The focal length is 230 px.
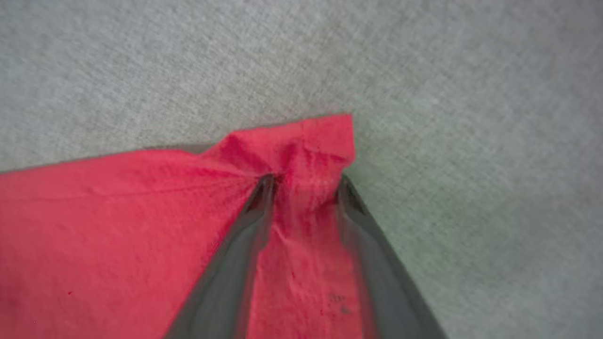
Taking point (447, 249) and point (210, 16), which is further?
point (447, 249)

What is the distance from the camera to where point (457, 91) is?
0.255 ft

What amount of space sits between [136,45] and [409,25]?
8.9cm

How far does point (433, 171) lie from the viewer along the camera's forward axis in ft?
0.282

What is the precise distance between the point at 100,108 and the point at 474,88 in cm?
13.2

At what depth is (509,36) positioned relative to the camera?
0.239ft

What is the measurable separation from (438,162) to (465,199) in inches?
0.80

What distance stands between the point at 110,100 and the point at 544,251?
7.43 inches

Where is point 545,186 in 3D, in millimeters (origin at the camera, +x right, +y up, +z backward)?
(99, -8, -88)

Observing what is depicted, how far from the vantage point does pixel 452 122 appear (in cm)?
8.1

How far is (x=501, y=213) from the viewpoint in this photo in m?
0.092

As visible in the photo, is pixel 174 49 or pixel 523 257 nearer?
pixel 174 49

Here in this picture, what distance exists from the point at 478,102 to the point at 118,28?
12.4 centimetres

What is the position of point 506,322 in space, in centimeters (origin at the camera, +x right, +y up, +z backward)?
(10.6, -8.0, -11.1)

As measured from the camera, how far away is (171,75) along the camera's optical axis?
77 millimetres

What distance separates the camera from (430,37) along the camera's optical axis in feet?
0.240

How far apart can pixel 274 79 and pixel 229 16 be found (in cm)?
2.3

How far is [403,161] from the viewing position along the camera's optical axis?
0.085 meters

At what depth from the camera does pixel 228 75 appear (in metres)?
0.076

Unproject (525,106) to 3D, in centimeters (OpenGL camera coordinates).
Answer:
(8.1, 2.2, -7.9)
